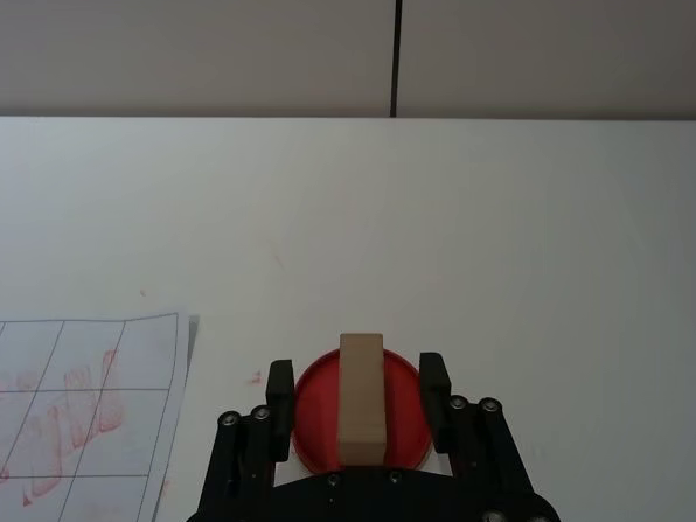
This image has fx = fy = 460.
**Quick sanity check: the spot at (82, 320) more than 0.3 metres out from the camera? Yes or no?**
No.

**What's the camera's distance to the spot at (278, 101) in meters? Tell me briefly.**
I'd estimate 0.358 metres.

**Give the depth of the spot at (91, 202) relative to the camera. I need it in meters. Tell me briefly.**
0.305 metres or so.

**does the spot at (663, 361) sit closer to the lens than the spot at (167, 173) does
Yes or no?**
Yes.

**What depth does the camera see the spot at (385, 211) at in meters? Tell me briefly.**
Close to 0.297 metres.

**Can you tell how far the spot at (214, 51) is from the camera in meters? Tell me briefly.**
It's about 0.327 metres away.

